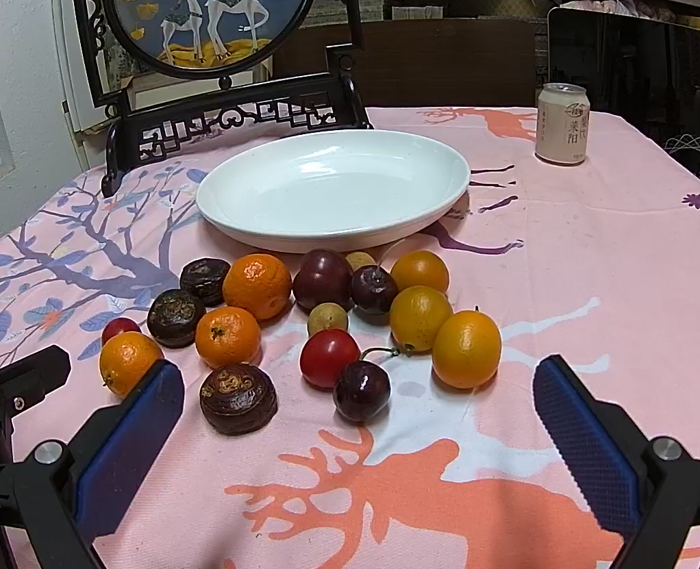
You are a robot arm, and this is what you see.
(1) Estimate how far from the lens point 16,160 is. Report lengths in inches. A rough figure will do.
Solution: Roughly 40 inches from the viewpoint.
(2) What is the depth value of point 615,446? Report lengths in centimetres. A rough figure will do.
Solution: I'd say 7 centimetres.
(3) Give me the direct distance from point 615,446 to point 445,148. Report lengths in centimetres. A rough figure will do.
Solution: Straight line: 39 centimetres.
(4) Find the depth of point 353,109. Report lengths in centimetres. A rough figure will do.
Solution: 55 centimetres.
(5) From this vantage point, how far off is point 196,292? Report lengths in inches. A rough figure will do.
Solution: Depth: 11 inches.
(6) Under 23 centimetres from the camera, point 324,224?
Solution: No
